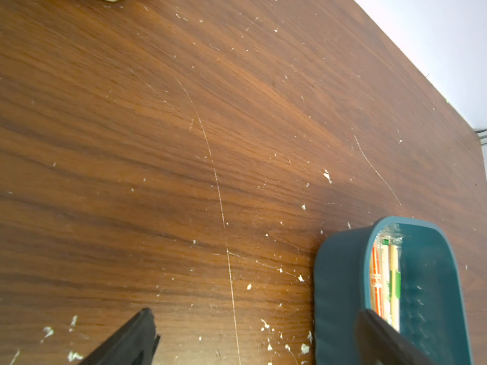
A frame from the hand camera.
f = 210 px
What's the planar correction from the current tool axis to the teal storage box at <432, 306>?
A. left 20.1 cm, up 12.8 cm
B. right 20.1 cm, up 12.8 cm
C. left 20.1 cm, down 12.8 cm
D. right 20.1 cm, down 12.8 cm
D
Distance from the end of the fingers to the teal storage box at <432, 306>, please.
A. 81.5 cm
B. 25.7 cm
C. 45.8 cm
B
